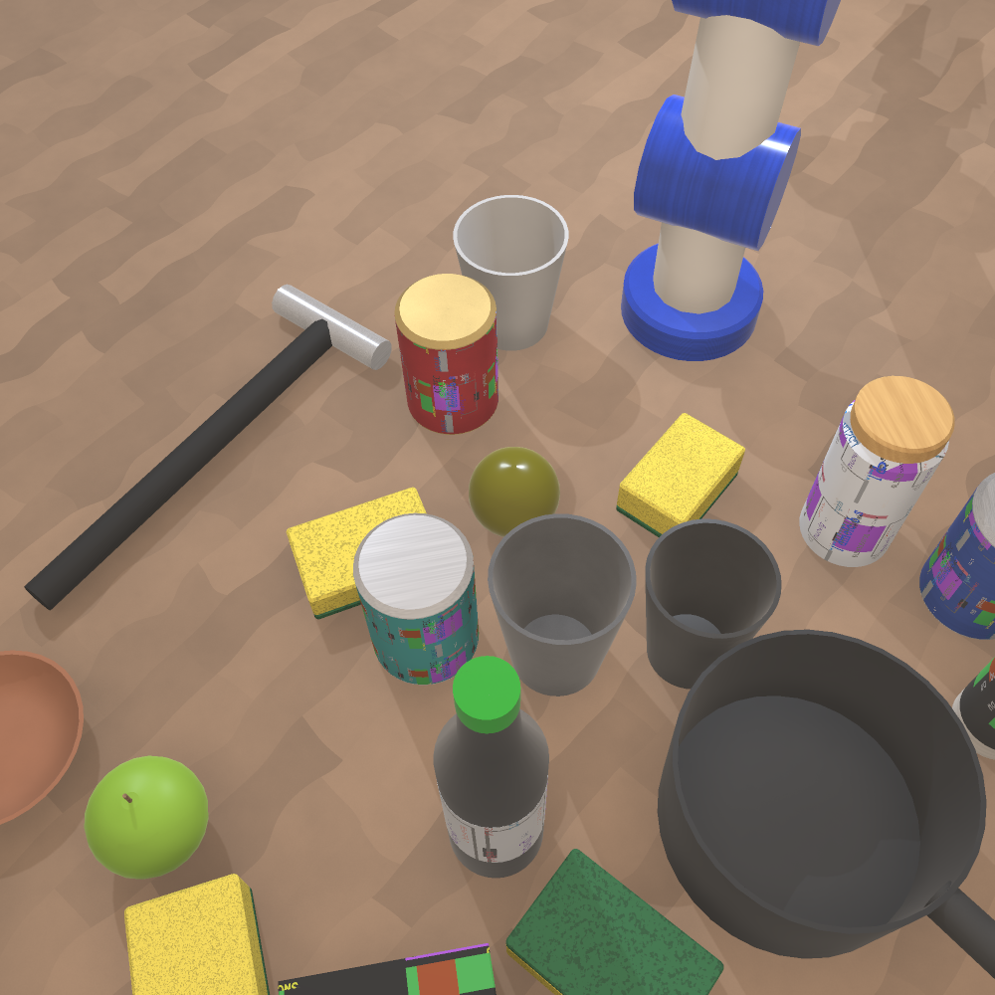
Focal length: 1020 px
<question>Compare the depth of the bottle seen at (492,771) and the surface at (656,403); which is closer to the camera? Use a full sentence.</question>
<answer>From the camera's viewpoint, the closer of the bottle seen at (492,771) and the surface at (656,403) is the bottle seen at (492,771).</answer>
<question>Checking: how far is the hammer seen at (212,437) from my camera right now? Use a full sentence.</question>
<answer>Relative to the camera, the hammer seen at (212,437) sits at a depth of 78.3 centimeters.</answer>
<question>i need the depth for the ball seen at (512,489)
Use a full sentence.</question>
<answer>The camera is separated from the ball seen at (512,489) by 70.5 centimeters.</answer>
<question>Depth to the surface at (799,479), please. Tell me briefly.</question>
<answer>The surface at (799,479) is at a depth of 78.1 centimeters.</answer>
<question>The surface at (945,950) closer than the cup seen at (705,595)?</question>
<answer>Yes.</answer>
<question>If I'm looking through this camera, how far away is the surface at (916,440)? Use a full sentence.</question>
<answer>The distance from the camera to the surface at (916,440) is 62.0 centimeters.</answer>
